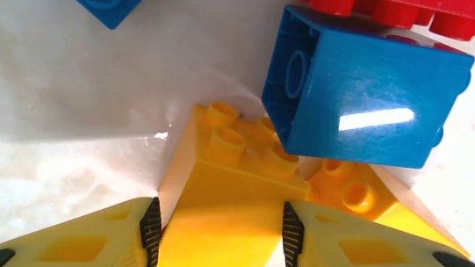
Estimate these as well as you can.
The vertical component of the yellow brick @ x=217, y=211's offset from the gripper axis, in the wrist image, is 4 millimeters up.
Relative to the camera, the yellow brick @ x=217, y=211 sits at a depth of 90 millimeters.
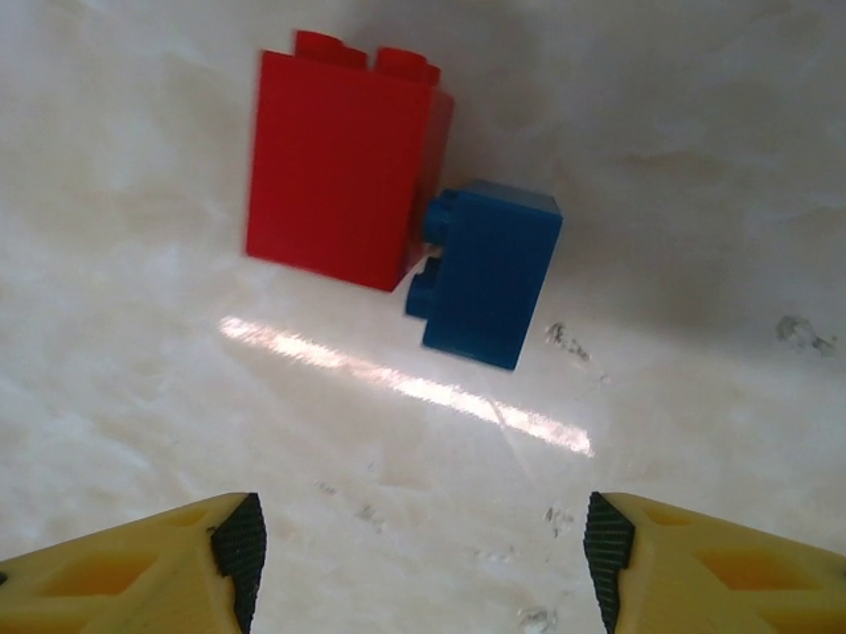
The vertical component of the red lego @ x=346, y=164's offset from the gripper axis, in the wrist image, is 57 millimeters up.
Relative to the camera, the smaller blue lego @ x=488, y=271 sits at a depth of 96 millimeters.
